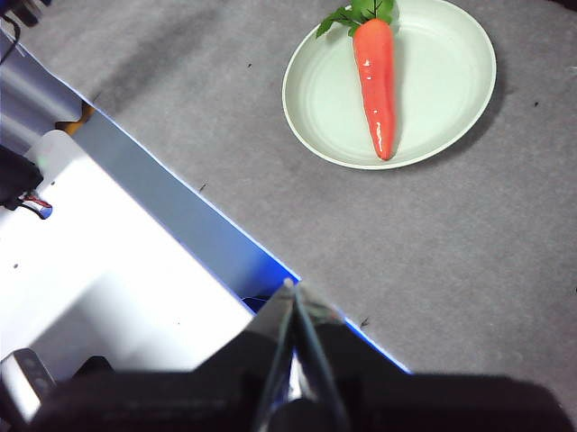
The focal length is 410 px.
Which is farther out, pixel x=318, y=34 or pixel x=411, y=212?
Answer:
pixel x=318, y=34
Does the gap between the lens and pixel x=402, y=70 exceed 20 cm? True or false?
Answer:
true
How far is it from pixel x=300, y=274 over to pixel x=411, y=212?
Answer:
11.4 cm
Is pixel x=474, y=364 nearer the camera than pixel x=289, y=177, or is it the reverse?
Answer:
pixel x=474, y=364
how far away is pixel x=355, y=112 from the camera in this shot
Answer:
40.6 cm
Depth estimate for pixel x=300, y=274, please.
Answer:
37.0 cm
